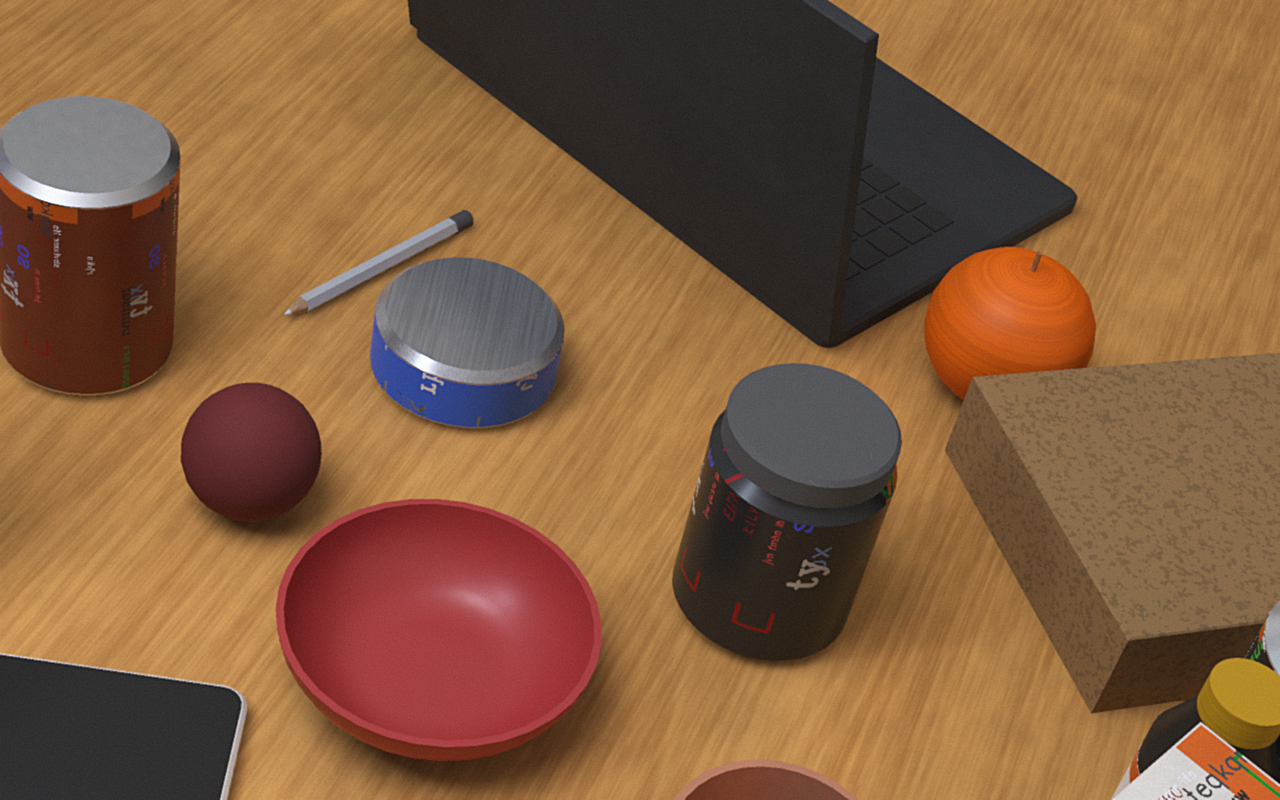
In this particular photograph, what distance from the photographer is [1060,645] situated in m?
0.891

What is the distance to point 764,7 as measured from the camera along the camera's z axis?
2.938 feet

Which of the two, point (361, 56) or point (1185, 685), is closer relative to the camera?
point (1185, 685)

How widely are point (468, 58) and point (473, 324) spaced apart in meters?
0.240

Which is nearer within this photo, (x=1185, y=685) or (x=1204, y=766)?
(x=1204, y=766)

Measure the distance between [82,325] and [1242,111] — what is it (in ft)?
2.347

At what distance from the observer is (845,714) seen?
849 mm

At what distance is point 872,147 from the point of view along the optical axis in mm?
1131

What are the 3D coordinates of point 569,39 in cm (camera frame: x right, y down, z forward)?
(-3.5, -17.7, 103.0)

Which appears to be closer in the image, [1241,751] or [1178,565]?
[1241,751]

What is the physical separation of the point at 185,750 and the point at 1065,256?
557mm

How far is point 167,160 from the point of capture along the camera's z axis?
0.856 meters

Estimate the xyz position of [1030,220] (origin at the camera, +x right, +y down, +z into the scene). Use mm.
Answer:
(206, -95, 1107)

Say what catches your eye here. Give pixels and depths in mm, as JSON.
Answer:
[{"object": "ball", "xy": [251, 452], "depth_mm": 829}, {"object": "bowl", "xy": [437, 628], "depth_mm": 838}]

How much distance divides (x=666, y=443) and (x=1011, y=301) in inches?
6.70

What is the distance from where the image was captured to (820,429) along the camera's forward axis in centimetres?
81.3

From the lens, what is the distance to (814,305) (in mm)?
998

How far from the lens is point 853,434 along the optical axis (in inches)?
32.06
